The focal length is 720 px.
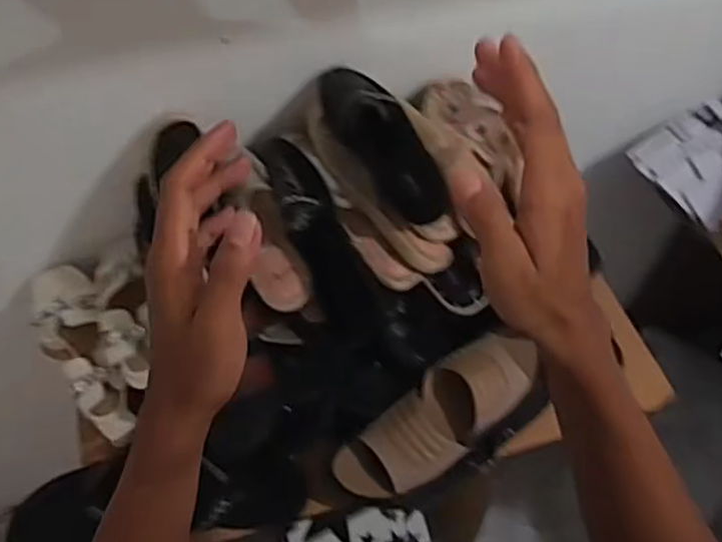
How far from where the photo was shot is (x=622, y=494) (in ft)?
1.44

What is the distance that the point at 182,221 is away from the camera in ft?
1.23

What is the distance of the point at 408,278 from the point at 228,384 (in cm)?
50.1

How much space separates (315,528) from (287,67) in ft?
2.95

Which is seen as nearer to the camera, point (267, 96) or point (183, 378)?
point (183, 378)

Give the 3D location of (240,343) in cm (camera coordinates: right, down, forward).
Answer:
(-6.2, 3.7, 37.1)

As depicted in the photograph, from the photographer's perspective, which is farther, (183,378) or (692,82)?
(692,82)

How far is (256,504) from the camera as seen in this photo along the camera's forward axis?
5.295ft

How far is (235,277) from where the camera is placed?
35.5 centimetres

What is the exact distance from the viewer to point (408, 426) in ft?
2.95

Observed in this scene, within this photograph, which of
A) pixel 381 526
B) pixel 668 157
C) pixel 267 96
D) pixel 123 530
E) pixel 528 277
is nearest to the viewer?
pixel 528 277

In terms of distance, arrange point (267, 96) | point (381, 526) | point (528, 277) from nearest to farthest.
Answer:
1. point (528, 277)
2. point (267, 96)
3. point (381, 526)

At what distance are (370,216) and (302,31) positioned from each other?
23.0cm

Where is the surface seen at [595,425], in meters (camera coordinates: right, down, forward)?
(0.140, 0.092, 0.430)

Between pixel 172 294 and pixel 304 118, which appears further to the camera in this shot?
pixel 304 118

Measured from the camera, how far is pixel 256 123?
89.4 cm

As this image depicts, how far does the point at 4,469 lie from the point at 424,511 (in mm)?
983

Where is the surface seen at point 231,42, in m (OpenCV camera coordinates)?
(-0.148, -0.262, 0.818)

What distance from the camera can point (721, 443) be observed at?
1561 millimetres

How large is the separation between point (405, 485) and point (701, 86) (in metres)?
0.84

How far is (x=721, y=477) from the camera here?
1.56 metres

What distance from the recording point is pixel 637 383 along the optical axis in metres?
1.03

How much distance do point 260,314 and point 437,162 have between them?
0.28m
